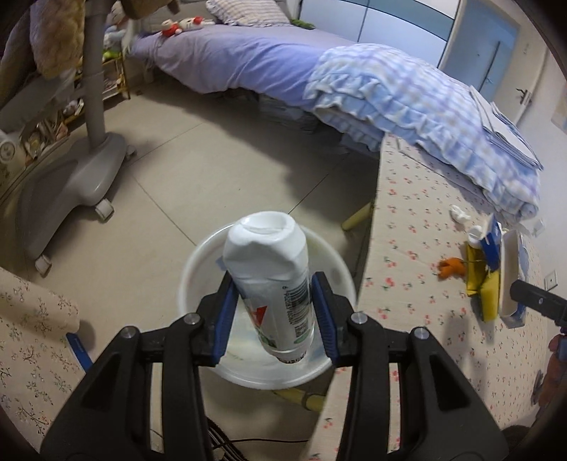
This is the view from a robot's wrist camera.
Behind point column 341, row 362, at a greater camera distance, sits point column 139, row 284, by forty centimetres.
Point column 292, row 244 sits nine centimetres from the camera.
The image puts point column 154, row 202 at a depth of sixty-one centimetres.
Of the pair point column 254, row 367 and point column 342, row 164, the one farther out is point column 342, row 164.
The actual distance between point column 154, row 202 and point column 254, row 367 is close to sixty centimetres.
In camera coordinates, point column 178, row 277 has a depth of forty-nine centimetres.
